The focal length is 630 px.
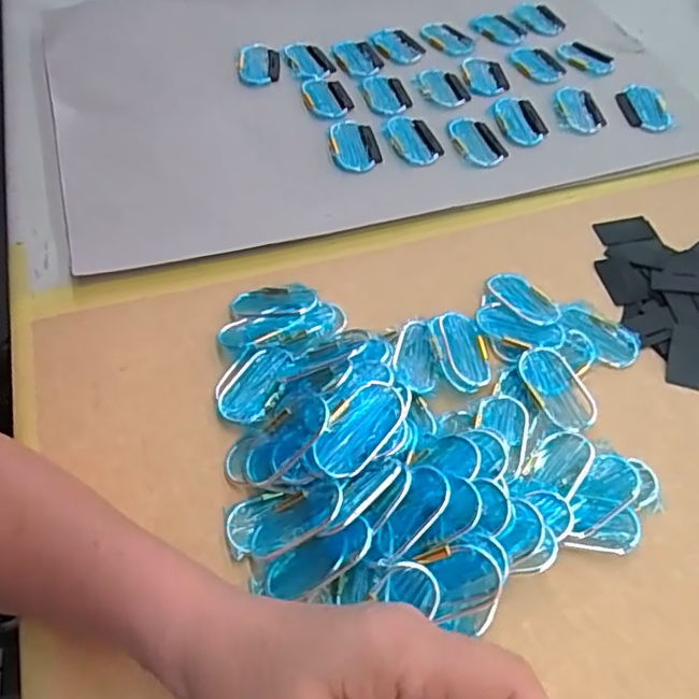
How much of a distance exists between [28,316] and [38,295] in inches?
0.71

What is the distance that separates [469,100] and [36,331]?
1.322 feet

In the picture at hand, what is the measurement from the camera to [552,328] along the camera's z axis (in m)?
0.41

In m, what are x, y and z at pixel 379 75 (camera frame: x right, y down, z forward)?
(0.027, -0.252, 0.578)

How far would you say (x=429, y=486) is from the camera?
31.6cm

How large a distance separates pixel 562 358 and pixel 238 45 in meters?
0.42

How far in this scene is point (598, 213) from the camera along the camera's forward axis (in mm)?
491

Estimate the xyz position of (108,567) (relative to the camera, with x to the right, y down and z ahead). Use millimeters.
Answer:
(-98, 89, 256)

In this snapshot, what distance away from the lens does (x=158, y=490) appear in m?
0.35

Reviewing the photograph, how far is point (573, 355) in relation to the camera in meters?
0.41

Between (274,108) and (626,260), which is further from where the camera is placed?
(274,108)

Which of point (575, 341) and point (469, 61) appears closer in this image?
point (575, 341)

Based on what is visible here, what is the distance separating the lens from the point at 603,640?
31.2 cm

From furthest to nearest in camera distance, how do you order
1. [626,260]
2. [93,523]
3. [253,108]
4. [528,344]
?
[253,108] → [626,260] → [528,344] → [93,523]

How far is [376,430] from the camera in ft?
1.10

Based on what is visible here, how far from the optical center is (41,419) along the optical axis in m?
0.37

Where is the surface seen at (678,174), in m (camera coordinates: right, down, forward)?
(0.271, -0.144, 0.518)

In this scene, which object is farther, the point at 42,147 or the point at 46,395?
the point at 42,147

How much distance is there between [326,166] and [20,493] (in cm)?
32.8

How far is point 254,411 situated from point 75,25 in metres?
0.46

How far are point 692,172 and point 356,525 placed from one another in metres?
0.42

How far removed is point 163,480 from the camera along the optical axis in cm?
35.0

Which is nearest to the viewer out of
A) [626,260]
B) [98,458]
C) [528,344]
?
[98,458]
